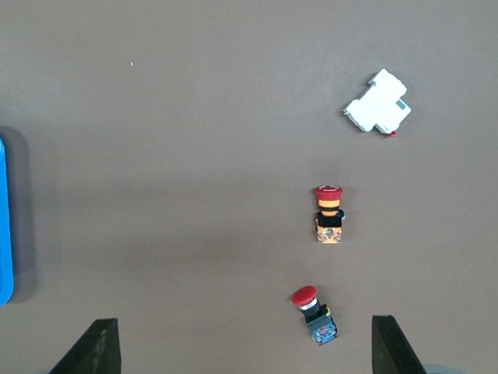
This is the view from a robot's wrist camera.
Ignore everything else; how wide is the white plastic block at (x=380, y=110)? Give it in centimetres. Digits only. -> 7.9
